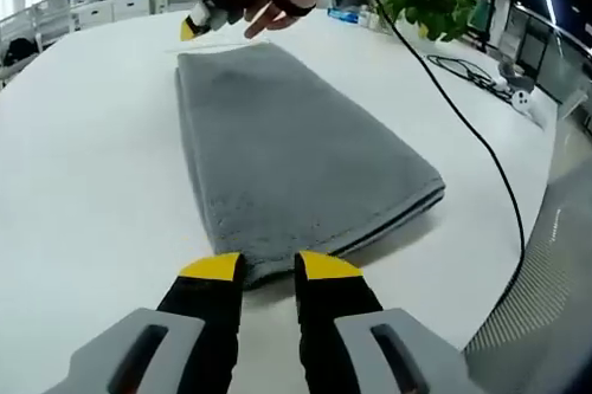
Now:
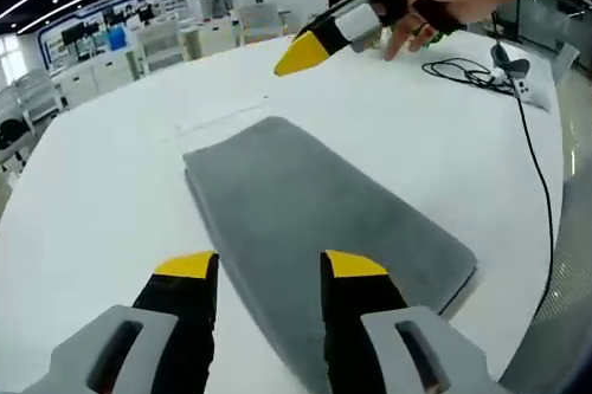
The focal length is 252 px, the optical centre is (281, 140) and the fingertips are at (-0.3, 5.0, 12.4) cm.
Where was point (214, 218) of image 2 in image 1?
[194, 118]
